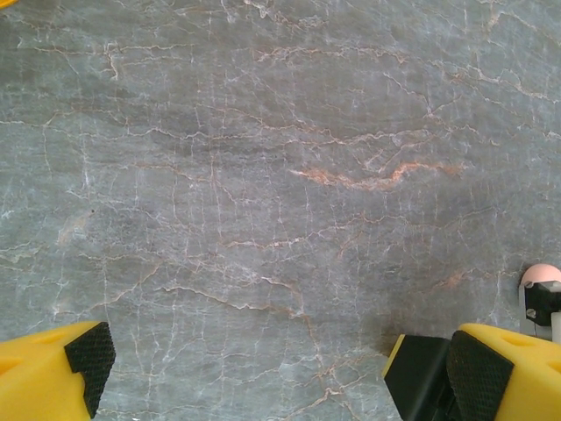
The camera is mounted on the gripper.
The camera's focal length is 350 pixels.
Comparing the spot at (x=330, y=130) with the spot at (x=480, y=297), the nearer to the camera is the spot at (x=330, y=130).
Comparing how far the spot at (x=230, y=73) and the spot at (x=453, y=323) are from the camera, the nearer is the spot at (x=230, y=73).
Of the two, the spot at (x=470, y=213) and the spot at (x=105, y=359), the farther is the spot at (x=470, y=213).
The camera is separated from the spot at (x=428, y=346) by 0.231 metres.
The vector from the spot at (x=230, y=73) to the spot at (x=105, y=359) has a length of 0.196 metres.
